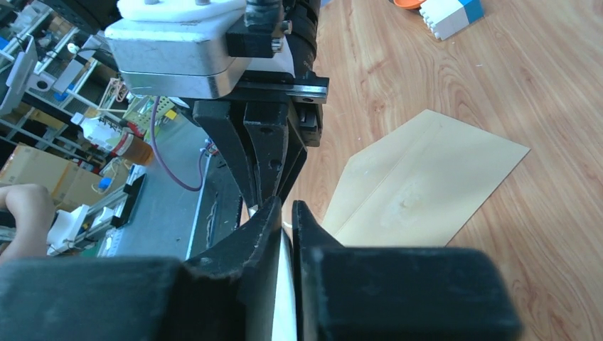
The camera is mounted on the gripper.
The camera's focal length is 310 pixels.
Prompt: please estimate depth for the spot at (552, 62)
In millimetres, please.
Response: 321 mm

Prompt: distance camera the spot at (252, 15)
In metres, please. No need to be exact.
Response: 0.10 m

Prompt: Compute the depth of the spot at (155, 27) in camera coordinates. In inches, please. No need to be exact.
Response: 4 in

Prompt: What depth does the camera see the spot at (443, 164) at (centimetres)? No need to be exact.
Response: 34 cm

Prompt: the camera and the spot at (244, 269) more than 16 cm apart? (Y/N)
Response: N

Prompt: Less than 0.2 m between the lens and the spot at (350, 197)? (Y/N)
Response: N

